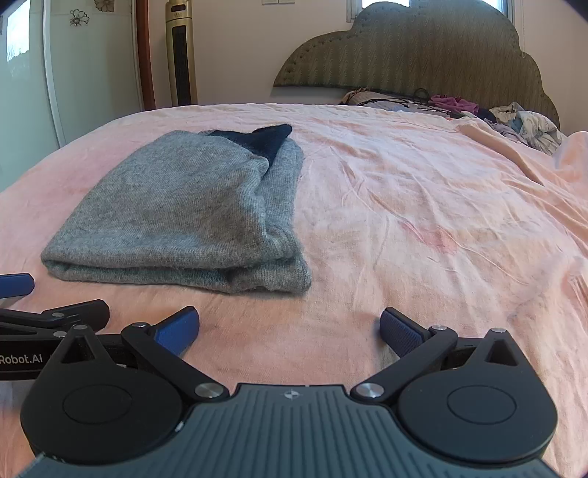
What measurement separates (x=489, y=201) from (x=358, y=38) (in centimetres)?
128.9

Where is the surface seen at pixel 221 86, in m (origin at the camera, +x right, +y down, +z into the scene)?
(-0.369, -0.850, 1.246)

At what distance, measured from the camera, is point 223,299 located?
0.500ft

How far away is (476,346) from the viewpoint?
7.0 cm

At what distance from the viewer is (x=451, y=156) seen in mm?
355

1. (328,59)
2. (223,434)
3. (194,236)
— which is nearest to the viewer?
(223,434)

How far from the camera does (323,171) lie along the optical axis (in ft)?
0.940

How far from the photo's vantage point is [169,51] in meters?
0.949

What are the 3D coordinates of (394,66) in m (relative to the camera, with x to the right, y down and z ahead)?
(0.539, -0.933, 1.123)

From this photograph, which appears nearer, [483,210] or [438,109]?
[483,210]

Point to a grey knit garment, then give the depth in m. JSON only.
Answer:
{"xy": [184, 206], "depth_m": 0.181}

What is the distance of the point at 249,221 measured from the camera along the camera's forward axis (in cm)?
14.4

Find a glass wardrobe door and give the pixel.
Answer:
(22, 74)

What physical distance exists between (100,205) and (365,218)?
218 millimetres

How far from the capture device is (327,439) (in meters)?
0.042

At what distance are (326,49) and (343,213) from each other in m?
1.311

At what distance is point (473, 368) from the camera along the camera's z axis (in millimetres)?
56

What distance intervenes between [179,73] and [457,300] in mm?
1362

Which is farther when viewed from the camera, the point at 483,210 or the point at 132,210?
the point at 483,210
